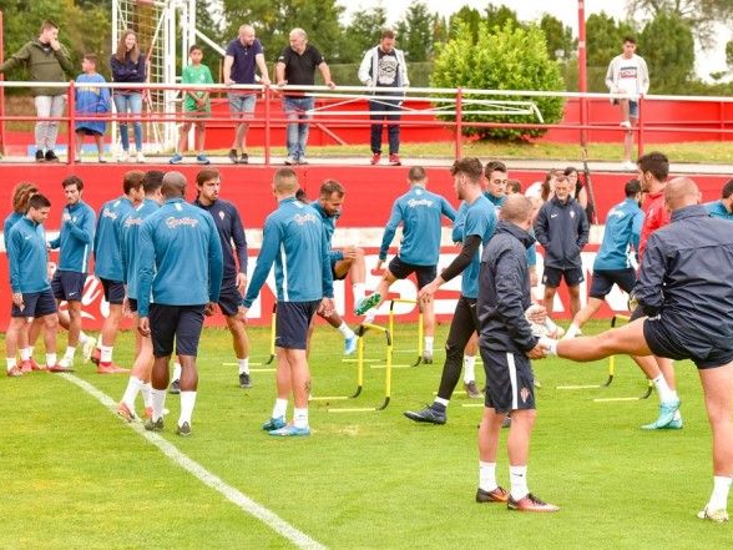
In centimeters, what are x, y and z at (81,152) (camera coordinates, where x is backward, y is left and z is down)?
(-2496, 443, -190)

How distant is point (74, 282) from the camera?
18929 millimetres

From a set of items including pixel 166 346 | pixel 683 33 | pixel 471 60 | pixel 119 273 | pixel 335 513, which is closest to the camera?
pixel 335 513

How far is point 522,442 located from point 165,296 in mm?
4149

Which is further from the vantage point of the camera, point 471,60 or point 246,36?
point 471,60

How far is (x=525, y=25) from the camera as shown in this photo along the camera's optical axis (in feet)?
184

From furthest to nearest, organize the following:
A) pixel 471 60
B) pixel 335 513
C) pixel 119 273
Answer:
pixel 471 60 > pixel 119 273 > pixel 335 513

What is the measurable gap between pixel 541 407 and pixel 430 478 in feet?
13.2

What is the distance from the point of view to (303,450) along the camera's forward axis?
43.0 feet

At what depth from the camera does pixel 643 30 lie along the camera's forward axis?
206ft

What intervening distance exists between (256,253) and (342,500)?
12.5m

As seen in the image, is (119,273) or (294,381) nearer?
(294,381)

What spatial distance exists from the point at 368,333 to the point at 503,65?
11173mm

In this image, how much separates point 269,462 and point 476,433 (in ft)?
7.35

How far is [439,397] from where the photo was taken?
14.5 metres

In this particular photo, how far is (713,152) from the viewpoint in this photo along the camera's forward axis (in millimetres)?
35449

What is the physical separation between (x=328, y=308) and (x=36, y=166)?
31.4 ft

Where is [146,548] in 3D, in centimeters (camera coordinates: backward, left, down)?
(-966, 132, 164)

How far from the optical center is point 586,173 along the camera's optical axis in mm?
25136

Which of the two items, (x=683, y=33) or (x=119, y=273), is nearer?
(x=119, y=273)

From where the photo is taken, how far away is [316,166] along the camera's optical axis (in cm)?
2399

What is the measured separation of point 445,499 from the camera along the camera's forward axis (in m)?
11.1

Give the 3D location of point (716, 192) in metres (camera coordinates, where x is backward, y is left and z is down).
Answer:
(-26.00, -5.69, -1.34)
